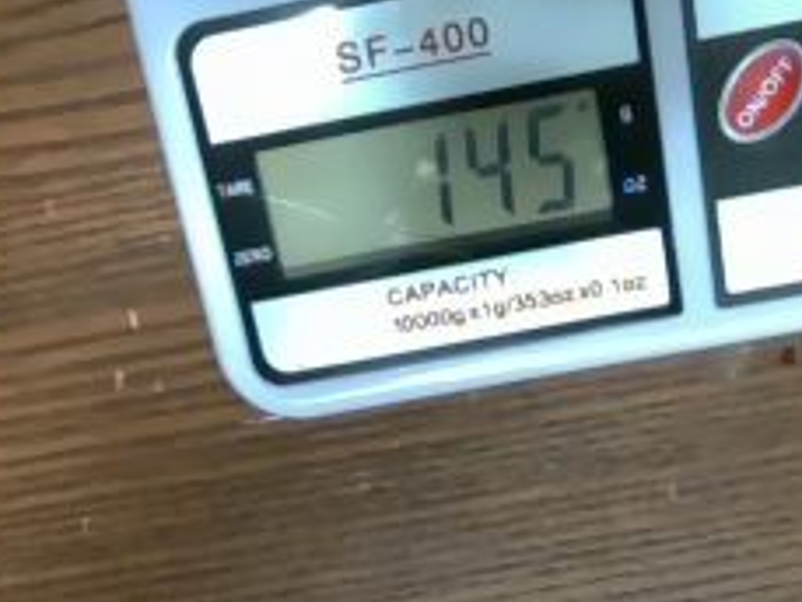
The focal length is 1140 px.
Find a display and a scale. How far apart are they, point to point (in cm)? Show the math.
Display: pixel (411, 187), depth: about 17.3 cm
Scale: pixel (646, 82), depth: about 16.8 cm
Offset in the image plane: about 3.8 cm
Depth offset = 17.3 - 16.8 = 0.5 cm
Straight-line distance = sqrt(offset in the image plane^2 + depth offset^2) = sqrt(3.8^2 + 0.5^2) = 3.8 cm
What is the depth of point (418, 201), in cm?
17.4
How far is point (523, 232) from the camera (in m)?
0.176
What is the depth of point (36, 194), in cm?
19.2
